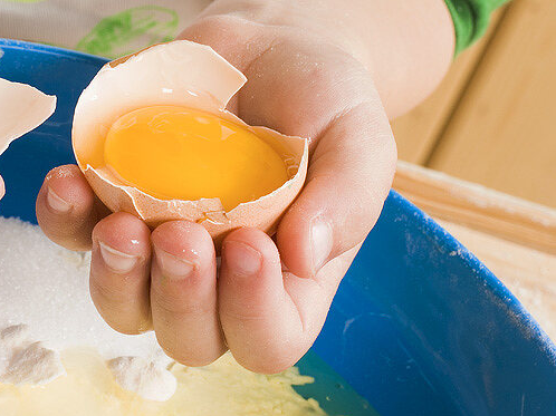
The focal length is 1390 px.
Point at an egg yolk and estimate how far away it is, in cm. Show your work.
Position in the image: (192, 155)
Edges: (106, 138), (286, 175)
Size in pixels = √((286 − 106)² + (175 − 138)²) = 184 px
Physical size ≈ 4.2 cm
Distance = focal length × physical size ÷ size in pixels = 1390 × 4.2 ÷ 184 = 31.7 cm
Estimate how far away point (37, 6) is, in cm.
42.9
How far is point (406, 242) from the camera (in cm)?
35.5
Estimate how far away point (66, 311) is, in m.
0.359
